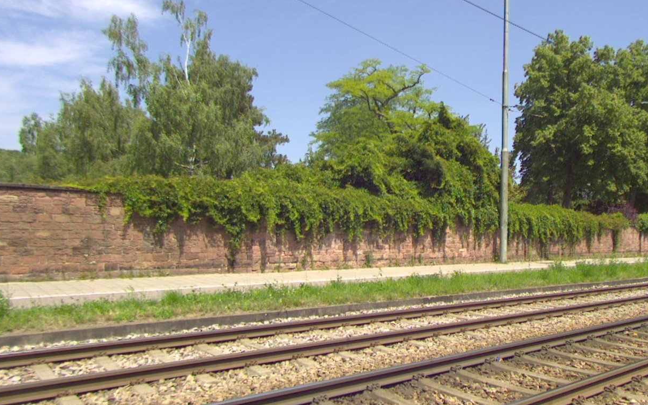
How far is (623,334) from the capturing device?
8.05 meters

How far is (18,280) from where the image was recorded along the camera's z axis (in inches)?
479

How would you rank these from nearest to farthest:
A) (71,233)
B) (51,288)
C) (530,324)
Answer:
1. (530,324)
2. (51,288)
3. (71,233)

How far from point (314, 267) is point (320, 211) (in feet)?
5.68

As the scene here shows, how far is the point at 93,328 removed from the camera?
7.40 m

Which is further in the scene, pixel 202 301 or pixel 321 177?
pixel 321 177

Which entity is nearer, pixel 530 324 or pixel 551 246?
pixel 530 324

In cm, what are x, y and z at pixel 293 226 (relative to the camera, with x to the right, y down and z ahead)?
(-93, 73, 1622)

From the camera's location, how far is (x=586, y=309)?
34.7ft

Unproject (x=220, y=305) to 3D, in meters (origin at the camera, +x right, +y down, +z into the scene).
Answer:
(-1.71, 1.66, 8.90)

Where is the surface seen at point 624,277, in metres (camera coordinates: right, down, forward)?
(10.06, 2.39, 16.96)

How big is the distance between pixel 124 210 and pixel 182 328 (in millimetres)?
6309

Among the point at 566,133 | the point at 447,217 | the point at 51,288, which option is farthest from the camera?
the point at 566,133

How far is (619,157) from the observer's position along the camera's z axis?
1359 inches

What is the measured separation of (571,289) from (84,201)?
12931mm

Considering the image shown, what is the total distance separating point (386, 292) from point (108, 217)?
23.1ft

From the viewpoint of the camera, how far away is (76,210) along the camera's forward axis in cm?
1292

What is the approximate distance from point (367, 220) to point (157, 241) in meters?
7.17

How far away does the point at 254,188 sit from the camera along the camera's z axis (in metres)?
15.5

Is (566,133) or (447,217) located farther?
(566,133)

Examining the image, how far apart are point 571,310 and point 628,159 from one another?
91.0ft

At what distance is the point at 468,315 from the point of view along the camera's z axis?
1005 cm

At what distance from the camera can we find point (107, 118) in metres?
40.3
